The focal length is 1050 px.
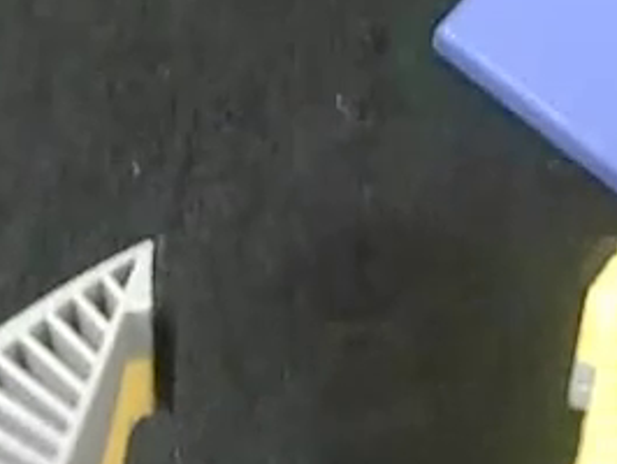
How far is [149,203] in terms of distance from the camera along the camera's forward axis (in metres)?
0.164

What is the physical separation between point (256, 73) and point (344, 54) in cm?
1.4

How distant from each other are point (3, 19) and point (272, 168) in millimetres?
52

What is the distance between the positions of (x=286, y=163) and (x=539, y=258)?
0.040 meters

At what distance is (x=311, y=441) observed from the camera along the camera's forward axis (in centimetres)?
15.7

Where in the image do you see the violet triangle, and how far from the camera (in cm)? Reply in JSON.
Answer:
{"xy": [583, 45], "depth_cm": 15.9}

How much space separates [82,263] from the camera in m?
0.163

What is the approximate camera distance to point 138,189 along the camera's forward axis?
0.539ft

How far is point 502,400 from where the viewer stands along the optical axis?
0.156 meters

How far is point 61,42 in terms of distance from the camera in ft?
0.555

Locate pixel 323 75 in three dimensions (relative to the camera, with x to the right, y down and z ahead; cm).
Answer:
(0.2, -2.5, 16.6)

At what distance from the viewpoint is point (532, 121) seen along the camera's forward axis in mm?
160

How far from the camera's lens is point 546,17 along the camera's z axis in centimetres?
16.0

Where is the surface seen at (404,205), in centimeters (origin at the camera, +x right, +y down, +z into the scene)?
(1.4, -0.4, 16.1)

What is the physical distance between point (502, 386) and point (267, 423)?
0.034 m
